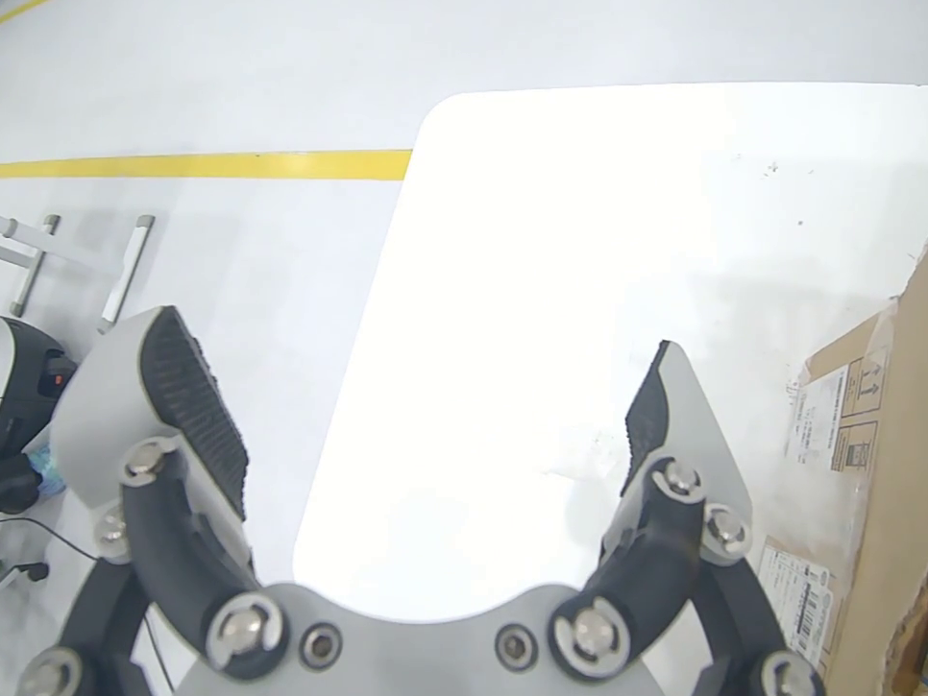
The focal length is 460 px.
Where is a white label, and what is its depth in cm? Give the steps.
Pixel: (818, 408)
Endpoints: (807, 464), (824, 375)
Apparent span = √((824 - 807)² + (464 - 375)²) = 91 px
True span ≈ 6.2 cm
Depth = focal length × true span / apparent span = 460 × 6.2 / 91 = 31.3 cm
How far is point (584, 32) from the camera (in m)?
1.240
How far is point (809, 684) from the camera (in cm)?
6.5
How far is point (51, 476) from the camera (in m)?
1.478
